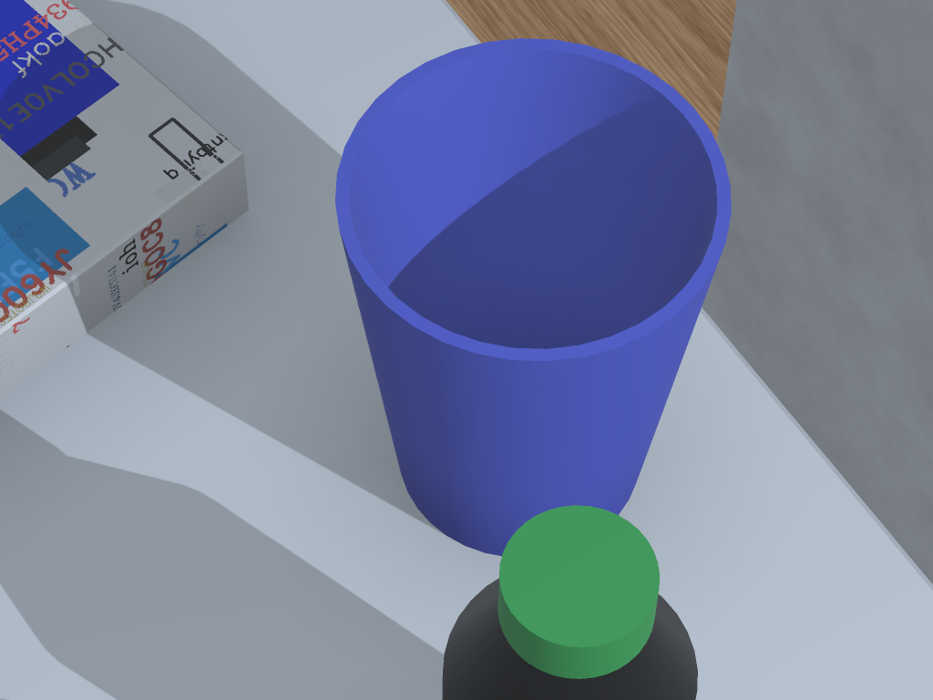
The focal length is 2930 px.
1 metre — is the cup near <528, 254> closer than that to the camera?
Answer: Yes.
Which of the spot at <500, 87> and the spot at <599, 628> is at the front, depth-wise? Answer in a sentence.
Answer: The spot at <599, 628> is in front.
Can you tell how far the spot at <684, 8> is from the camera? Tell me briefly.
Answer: Around 1.891 metres.
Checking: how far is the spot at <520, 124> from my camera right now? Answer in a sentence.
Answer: I'd estimate 0.664 metres.
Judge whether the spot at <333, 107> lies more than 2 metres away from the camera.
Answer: No.
